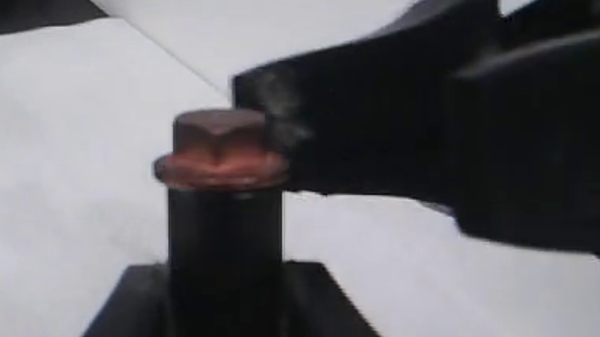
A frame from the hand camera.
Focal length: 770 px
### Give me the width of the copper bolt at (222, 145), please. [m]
About 0.015 meters.

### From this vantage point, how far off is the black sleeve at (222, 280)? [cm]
About 10.6 centimeters.

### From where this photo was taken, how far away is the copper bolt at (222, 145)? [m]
About 0.107 meters.

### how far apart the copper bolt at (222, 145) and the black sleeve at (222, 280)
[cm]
About 1.8 centimeters.

